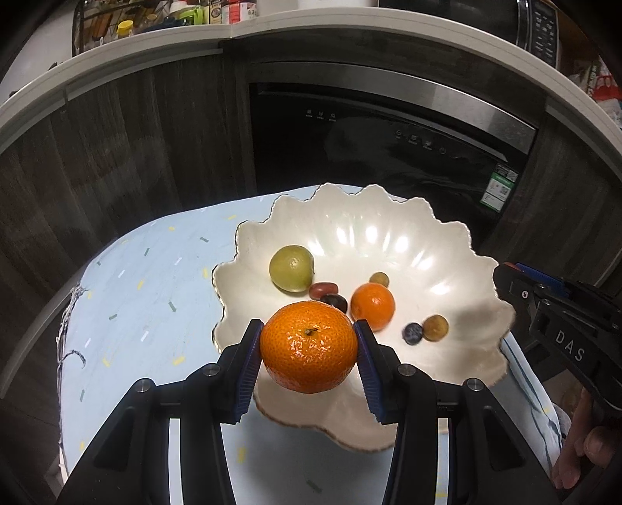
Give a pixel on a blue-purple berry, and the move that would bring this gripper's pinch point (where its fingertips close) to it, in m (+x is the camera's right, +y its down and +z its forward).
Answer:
[413, 333], offset (0.104, 0.032, 0.077)

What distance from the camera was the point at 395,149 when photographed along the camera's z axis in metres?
0.377

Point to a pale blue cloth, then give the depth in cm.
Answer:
[156,280], 26.6 cm

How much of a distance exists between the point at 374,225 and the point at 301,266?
0.401 ft

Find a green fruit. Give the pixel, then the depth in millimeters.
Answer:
[292,268], 228 millimeters

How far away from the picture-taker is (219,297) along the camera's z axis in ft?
0.614

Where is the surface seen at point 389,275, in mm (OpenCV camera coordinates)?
(100, 13, 273)

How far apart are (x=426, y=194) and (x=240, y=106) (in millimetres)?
485

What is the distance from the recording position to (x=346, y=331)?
3.95 inches

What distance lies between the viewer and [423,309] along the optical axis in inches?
9.39

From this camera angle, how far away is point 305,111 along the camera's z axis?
422mm

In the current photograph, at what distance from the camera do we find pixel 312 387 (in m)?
0.091

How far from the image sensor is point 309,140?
1.535 ft

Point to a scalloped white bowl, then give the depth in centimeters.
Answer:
(447, 241), 25.1 centimeters

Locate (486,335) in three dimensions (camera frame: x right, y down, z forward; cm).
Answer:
(17.3, 6.8, 17.2)

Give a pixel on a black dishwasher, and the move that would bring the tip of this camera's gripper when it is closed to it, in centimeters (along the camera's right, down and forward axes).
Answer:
(389, 148), offset (15.5, -25.0, 25.3)

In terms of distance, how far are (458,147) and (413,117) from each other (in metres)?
0.092

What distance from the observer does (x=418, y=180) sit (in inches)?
15.38

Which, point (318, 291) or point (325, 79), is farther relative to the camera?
point (325, 79)

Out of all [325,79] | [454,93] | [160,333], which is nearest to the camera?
[160,333]

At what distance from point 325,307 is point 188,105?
20.81 inches

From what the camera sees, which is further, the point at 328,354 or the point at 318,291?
the point at 318,291

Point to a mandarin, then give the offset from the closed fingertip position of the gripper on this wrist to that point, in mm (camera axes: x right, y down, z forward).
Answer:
(309, 346), offset (2, -2, -40)
